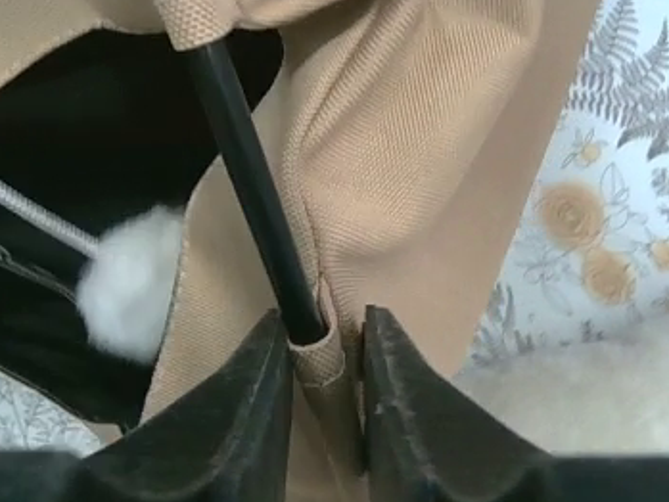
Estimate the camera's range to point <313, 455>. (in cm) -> 14.0 centimetres.
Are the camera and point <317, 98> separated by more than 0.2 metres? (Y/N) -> N.
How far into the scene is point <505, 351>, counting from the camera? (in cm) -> 40.8 centimetres.
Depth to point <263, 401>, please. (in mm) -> 98 millimetres.
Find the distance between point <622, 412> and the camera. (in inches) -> 13.0 inches.
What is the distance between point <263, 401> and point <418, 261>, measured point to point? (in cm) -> 6.6 centimetres.
